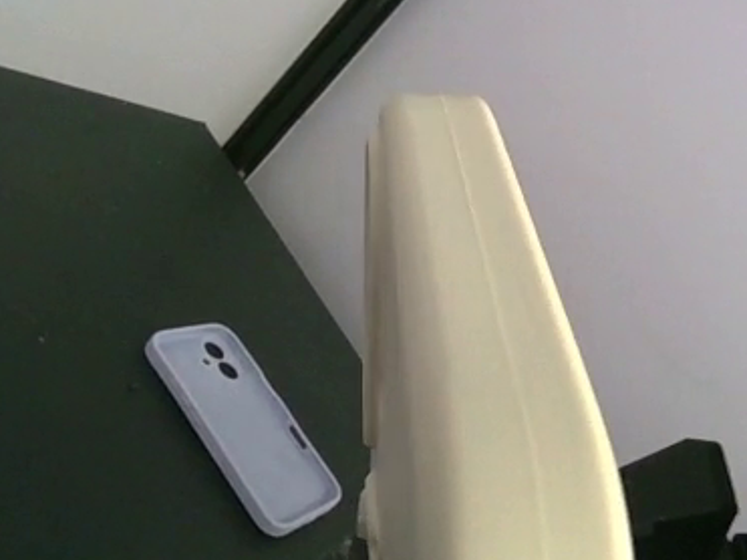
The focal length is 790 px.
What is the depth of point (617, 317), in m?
0.649
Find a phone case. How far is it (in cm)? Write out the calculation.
Pixel: (282, 484)
Edge pixels: (181, 329), (308, 520)
Apparent size = √((308 − 181)² + (520 − 329)²) = 229 px
Actual size ≈ 15.1 cm
Distance = focal length × actual size ÷ apparent size = 790 × 15.1 ÷ 229 = 52.1 cm
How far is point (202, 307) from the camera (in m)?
0.570
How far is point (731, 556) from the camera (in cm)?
15.9
